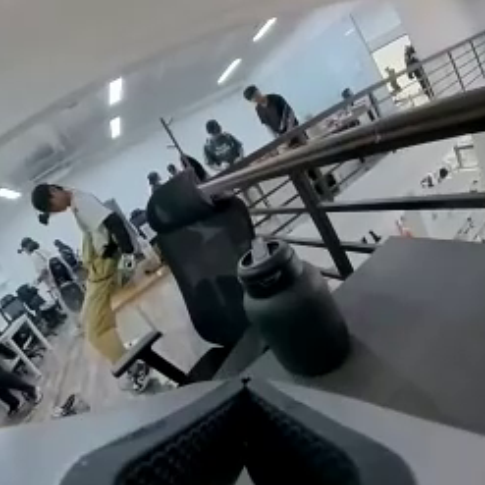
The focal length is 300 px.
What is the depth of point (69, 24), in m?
1.86
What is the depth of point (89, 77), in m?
2.02
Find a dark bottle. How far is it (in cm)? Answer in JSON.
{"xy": [295, 307], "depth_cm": 40.9}
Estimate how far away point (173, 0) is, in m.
2.19
